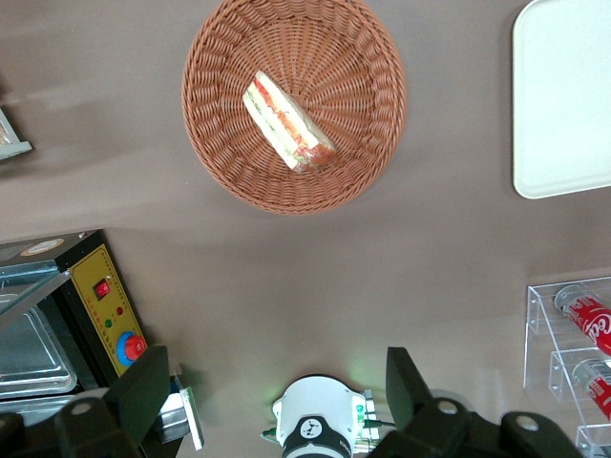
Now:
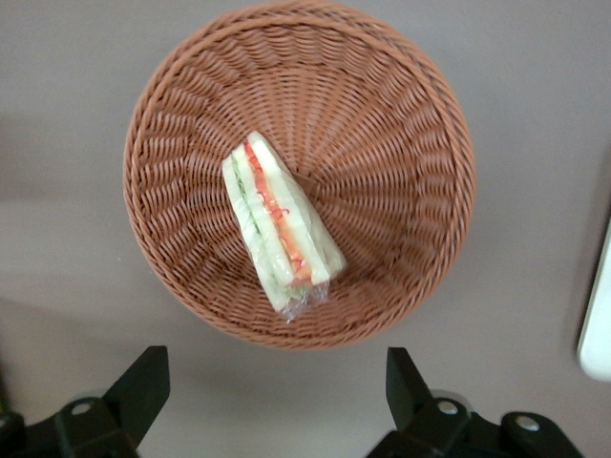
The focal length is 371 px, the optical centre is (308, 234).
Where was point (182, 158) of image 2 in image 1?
[216, 101]
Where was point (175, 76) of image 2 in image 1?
[203, 45]
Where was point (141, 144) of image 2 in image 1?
[191, 94]
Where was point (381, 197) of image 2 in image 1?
[349, 98]
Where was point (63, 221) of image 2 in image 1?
[146, 164]
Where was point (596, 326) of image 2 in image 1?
[521, 163]
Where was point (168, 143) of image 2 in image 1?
[206, 91]
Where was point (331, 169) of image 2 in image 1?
[313, 86]
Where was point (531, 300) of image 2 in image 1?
[471, 153]
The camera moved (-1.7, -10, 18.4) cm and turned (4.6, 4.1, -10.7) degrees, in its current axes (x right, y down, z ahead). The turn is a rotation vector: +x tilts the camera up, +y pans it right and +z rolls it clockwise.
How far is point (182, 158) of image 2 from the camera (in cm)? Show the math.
In image 1: (216, 101)
Lens distortion: small
With the camera's turn undone = (216, 101) rotated by (-4.6, -4.1, 10.7) degrees = (214, 115)
Parallax in y = 115 - 158 = -43 px
Pixels from centre = 115 - 234 = -119 px
Depth = (focal length * move down - pixels from centre * move ahead) / parallax = (371 * (-10) - (-119) * 18.4) / (-43) = (-3710 - (-2189.6)) / (-43) = -1520.4 / (-43) = 35.4 cm
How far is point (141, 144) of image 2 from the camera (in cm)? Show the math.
In image 1: (191, 94)
Lens distortion: small
With the camera's turn undone = (191, 94) rotated by (-4.6, -4.1, 10.7) degrees = (191, 103)
Parallax in x = 191 - 141 = 50 px
Pixels from centre = 191 - 308 = -117 px
Depth = (focal length * move right - pixels from centre * move ahead) / parallax = (371 * (-1.7) - (-117) * 18.4) / 50 = (-630.7 - (-2152.8)) / 50 = 1522.1 / 50 = 30.4 cm
